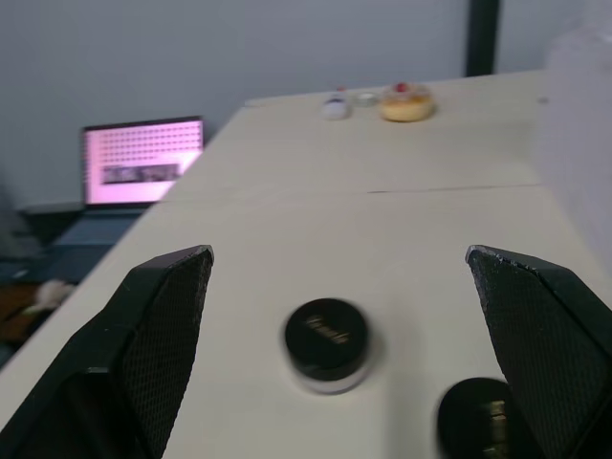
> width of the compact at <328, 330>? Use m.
Roughly 0.046 m.
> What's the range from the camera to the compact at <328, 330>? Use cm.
Its depth is about 21.8 cm.
